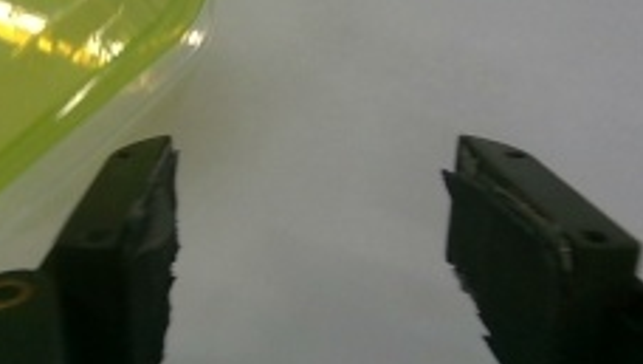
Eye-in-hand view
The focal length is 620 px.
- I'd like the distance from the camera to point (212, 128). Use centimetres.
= 17.3
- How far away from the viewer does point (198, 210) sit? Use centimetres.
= 16.8
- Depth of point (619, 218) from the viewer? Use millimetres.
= 164
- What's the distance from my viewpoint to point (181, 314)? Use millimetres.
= 162
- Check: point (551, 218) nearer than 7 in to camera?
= Yes.
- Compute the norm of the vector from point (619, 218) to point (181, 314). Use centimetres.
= 11.5
